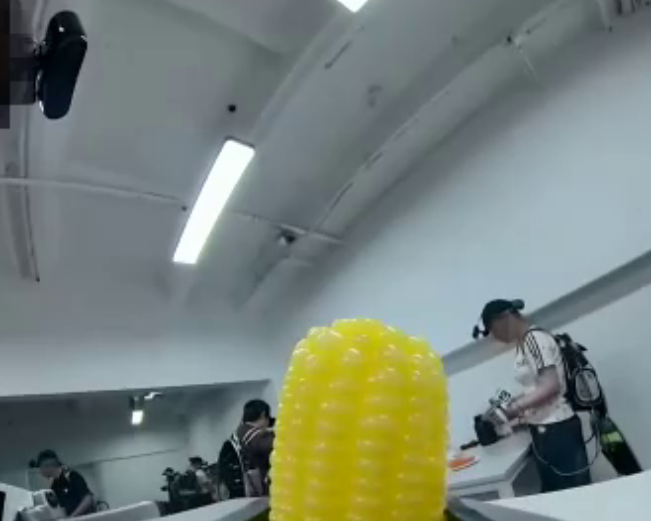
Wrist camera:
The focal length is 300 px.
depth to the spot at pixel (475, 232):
2.16 m
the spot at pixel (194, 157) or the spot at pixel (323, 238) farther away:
The spot at pixel (323, 238)
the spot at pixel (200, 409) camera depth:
5.66 m
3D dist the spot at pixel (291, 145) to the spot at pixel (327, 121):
0.35 m
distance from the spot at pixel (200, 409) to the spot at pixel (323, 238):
4.95 m
